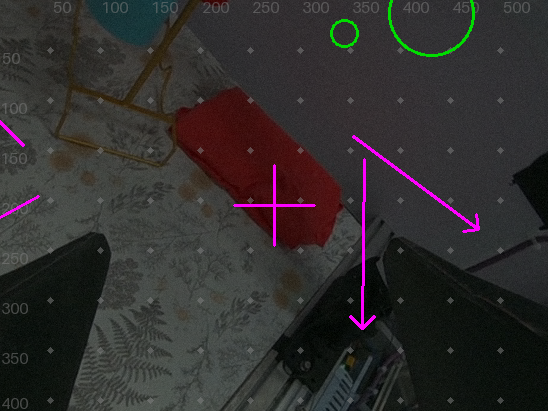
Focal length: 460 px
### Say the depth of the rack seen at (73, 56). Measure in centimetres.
65.2 cm.

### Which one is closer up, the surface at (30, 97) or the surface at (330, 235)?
The surface at (30, 97).

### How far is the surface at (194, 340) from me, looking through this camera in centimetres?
55.1 cm.

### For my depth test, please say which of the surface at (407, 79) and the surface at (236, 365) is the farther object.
The surface at (407, 79).

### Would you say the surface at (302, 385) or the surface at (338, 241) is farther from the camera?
The surface at (338, 241).

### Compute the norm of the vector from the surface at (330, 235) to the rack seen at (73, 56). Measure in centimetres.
50.2 cm.

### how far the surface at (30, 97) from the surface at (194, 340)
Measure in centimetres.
38.1 cm.

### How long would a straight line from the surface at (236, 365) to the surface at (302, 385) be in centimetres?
10.1 cm.

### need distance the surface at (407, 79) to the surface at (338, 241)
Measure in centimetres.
30.1 cm.

